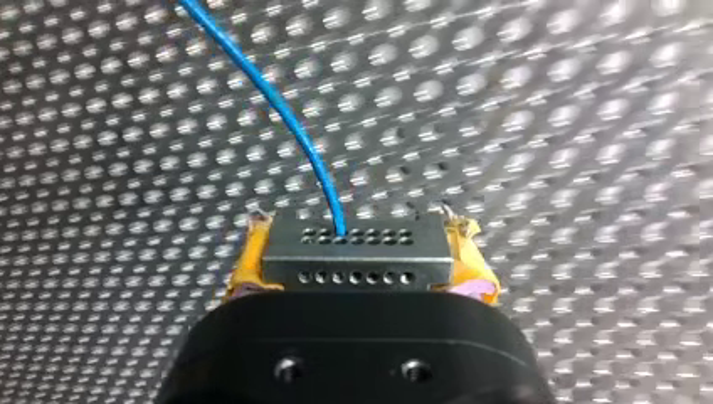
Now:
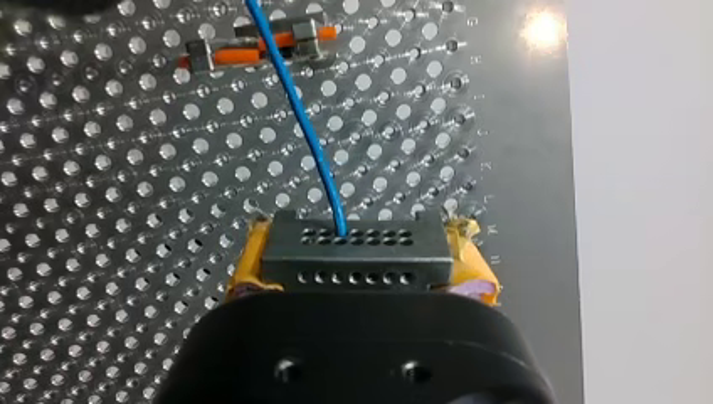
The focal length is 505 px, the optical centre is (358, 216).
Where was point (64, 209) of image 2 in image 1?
[481, 92]
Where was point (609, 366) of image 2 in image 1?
out of view
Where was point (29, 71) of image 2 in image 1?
out of view
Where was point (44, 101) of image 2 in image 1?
out of view
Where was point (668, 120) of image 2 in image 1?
out of view
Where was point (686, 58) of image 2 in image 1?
out of view
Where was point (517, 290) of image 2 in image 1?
out of view
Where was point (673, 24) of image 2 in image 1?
out of view
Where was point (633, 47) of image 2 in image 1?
out of view
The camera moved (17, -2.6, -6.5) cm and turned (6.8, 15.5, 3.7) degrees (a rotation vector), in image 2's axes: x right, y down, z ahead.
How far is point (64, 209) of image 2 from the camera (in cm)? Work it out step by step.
In image 1: (481, 92)
Lens distortion: small
With the camera's turn undone = (481, 92) rotated by (-6.8, -15.5, -3.7) degrees = (335, 154)
Shift in x = 335 − 64 = 271 px
Pixels from centre = 335 − 358 = -23 px
Depth = (focal length × move right − pixels from centre × move ahead) / shift = (505 × 17 − (-23) × (-6.5)) / 271 = (8585 − 149.5) / 271 = 8435.5 / 271 = 31.1 cm
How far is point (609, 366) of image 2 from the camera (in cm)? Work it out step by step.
In image 1: out of view, so can't triangulate
Estimated depth ≈ 38.6 cm
